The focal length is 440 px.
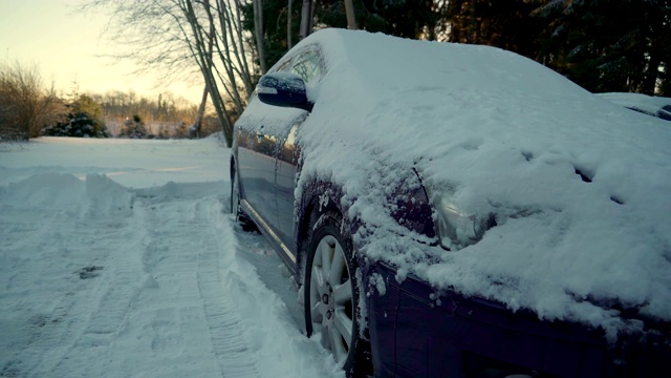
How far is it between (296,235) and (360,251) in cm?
86

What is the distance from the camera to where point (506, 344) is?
1080 millimetres

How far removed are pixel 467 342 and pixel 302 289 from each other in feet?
3.91

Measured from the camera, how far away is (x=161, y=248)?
3.87 m

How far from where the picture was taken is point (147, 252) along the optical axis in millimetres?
3691

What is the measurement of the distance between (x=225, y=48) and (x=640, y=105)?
13.4m

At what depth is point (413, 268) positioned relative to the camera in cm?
129

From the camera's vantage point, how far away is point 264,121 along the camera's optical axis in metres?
3.29

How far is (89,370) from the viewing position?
202 centimetres

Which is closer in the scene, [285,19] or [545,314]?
[545,314]

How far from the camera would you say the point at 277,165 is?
2736 mm

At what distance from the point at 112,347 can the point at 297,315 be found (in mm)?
986

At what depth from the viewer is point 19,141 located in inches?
484

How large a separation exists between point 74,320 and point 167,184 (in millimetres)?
4139

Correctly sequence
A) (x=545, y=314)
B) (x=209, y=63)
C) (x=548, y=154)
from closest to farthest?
(x=545, y=314), (x=548, y=154), (x=209, y=63)

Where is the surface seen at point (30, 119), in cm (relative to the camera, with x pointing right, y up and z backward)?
(-1001, 229, -1445)

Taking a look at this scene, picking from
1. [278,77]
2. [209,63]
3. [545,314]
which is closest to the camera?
[545,314]

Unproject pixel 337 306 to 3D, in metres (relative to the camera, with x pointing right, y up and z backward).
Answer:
(0.01, -0.48, -1.81)

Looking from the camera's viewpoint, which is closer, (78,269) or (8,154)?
(78,269)

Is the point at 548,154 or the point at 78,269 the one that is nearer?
the point at 548,154

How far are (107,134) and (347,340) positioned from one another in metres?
29.7

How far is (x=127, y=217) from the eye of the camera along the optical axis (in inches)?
195

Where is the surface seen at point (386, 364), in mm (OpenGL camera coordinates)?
(164, -567, -1420)
